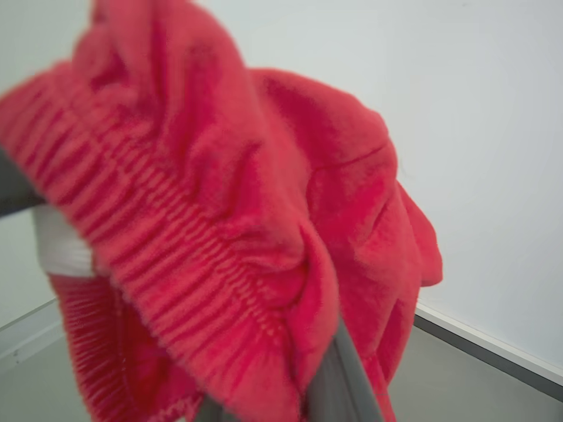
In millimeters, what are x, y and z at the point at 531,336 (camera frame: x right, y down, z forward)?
(453, 226, 464)

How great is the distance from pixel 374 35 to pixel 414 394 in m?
0.632

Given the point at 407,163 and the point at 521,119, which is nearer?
the point at 521,119

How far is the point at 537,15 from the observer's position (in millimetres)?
319

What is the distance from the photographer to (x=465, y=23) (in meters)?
0.374

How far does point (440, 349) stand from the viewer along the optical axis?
0.556 metres

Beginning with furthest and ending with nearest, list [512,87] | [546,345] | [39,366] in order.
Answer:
[39,366], [546,345], [512,87]

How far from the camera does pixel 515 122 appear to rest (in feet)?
1.226

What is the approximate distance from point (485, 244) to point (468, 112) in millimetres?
223

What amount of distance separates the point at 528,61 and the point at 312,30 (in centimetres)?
34.9

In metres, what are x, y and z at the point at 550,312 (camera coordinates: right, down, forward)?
(0.450, 0.168, 0.428)

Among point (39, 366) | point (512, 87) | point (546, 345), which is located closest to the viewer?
point (512, 87)

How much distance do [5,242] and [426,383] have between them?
856mm

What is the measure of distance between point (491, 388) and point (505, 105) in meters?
0.491

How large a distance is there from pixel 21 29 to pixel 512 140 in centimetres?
82.5

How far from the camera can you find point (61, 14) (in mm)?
544

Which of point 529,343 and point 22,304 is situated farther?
point 22,304

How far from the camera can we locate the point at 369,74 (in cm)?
49.7

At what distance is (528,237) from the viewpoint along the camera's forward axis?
0.414 m

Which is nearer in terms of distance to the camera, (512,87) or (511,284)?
(512,87)

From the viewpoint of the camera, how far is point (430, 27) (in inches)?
15.95

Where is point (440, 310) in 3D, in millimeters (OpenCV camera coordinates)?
(345, 216, 586)

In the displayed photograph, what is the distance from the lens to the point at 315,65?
22.32 inches
